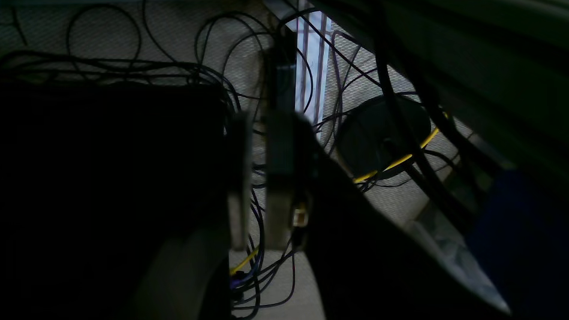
[request] Quick sanity check: pixel (147, 32) more than 36 centimeters out from the camera? Return a boolean.
[reply] True
[request] How much distance separates the camera from pixel (313, 44)? I need it in centimeters. Digits only.
[reply] 57.5
[request] How far from the camera would you say pixel (288, 15) is? I need it in centimeters. Digits only.
[reply] 53.5
[request] I'd like the distance from the camera to pixel (157, 69). I need it in centimeters. Digits only.
[reply] 60.1
[request] Can you estimate how far pixel (157, 69) is from pixel (288, 15)? I need it in centimeters. Digits only.
[reply] 26.4
